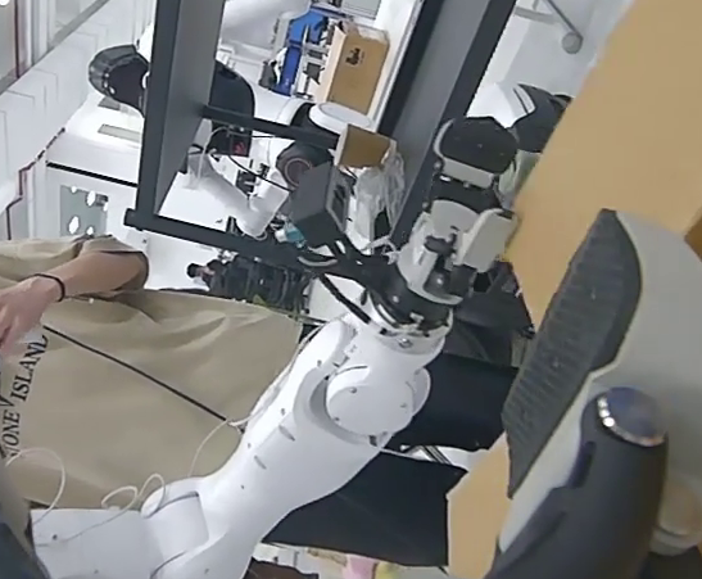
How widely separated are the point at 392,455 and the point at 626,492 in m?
0.827

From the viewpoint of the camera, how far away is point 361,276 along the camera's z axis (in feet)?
1.596

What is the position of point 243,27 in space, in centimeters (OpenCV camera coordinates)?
(-27.2, -63.9, 147.2)

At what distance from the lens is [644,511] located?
75 mm

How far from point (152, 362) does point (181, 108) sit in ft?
1.157

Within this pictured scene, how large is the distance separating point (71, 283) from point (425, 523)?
57.5cm

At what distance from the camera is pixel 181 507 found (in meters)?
0.634

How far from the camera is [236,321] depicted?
3.012ft

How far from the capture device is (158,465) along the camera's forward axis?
79.9cm

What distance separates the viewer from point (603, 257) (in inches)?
3.78

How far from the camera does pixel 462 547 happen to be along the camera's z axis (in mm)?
368

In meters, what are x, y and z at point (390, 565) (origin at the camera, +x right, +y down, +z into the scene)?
(0.047, 0.354, 0.867)

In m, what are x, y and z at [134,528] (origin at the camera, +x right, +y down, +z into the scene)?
(-0.208, 0.229, 0.617)

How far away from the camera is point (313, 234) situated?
1.522 ft

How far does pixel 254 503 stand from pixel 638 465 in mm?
571

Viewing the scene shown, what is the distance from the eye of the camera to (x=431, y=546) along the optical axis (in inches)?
33.63
